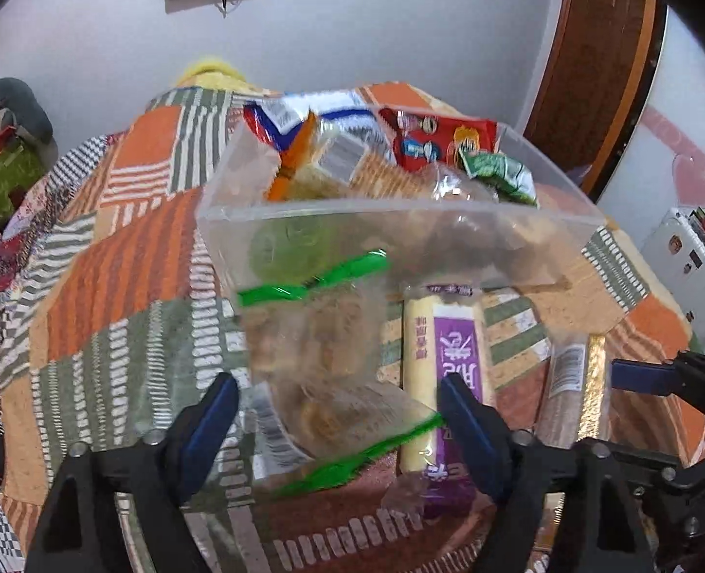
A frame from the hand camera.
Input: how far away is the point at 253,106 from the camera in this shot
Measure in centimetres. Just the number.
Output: 16.8
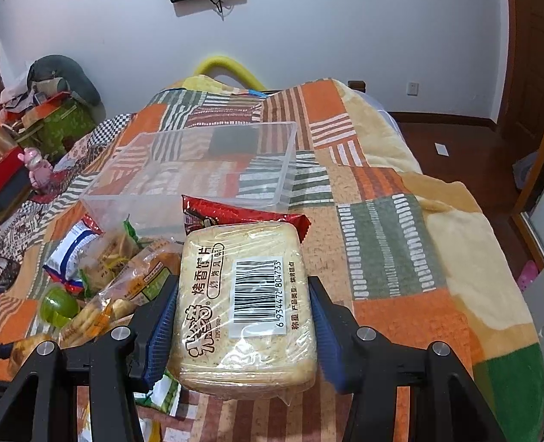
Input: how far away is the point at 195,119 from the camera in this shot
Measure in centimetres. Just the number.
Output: 64.0
